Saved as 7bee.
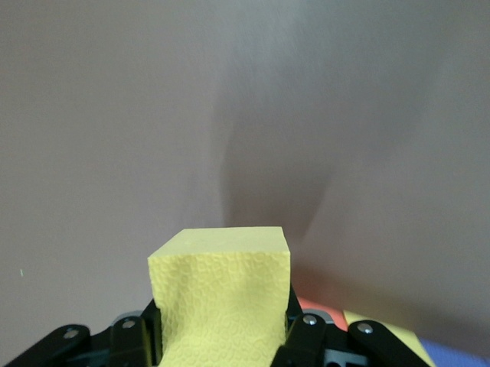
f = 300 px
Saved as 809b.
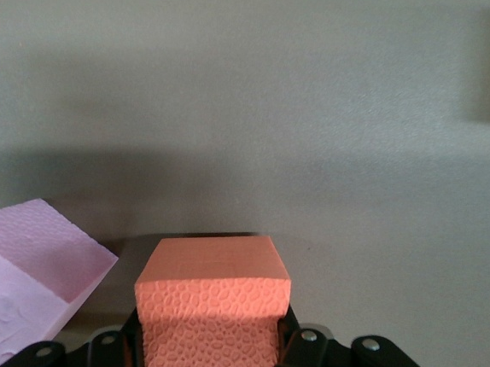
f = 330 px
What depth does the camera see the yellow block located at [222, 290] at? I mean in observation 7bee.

122mm.

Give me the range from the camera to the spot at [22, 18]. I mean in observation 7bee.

222mm.

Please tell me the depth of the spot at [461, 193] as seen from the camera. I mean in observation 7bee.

218mm.

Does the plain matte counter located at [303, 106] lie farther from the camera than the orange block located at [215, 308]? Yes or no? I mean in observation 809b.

Yes.

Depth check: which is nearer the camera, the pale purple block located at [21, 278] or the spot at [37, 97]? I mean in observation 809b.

The pale purple block located at [21, 278].

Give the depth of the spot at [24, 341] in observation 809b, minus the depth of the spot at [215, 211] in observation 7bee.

-95mm.

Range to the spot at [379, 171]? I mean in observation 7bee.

220mm.

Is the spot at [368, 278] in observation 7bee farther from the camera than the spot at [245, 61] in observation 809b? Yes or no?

Yes.

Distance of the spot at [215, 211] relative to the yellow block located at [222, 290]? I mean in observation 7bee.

119mm.

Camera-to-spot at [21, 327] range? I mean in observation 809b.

141mm.

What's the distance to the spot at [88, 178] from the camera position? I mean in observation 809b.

194mm.

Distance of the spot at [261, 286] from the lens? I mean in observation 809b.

126mm.

